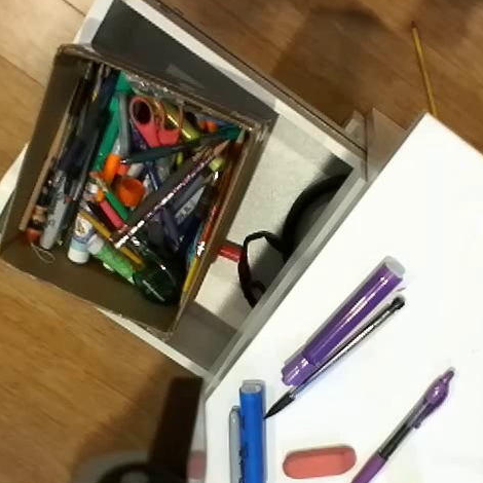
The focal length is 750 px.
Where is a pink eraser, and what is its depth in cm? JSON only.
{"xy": [319, 461], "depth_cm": 59.6}
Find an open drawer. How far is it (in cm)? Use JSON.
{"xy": [291, 177], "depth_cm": 92.6}
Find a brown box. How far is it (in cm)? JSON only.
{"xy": [68, 276], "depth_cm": 80.6}
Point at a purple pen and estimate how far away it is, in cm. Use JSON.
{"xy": [400, 436], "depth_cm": 58.5}
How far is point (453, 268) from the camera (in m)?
0.533
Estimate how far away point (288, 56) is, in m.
1.193
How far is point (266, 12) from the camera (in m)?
1.172
